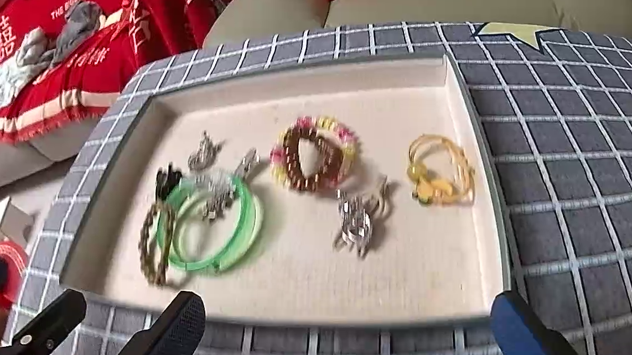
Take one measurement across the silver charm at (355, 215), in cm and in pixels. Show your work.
Real span ~ 2.6 cm
Edges: (339, 214), (381, 218)
Span in the image = sqrt((381 - 339)**2 + (218 - 214)**2) = 42 px
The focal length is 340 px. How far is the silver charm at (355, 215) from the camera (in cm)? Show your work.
Distance from the camera = focal length * real span / span in the image = 340 * 2.6 / 42 = 21.0 cm
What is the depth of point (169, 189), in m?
0.233
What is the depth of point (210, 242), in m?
0.216
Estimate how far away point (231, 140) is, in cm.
27.4
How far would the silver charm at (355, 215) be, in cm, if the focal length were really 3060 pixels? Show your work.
Distance from the camera = focal length * real span / span in the image = 3060 * 2.6 / 42 = 189.4 cm
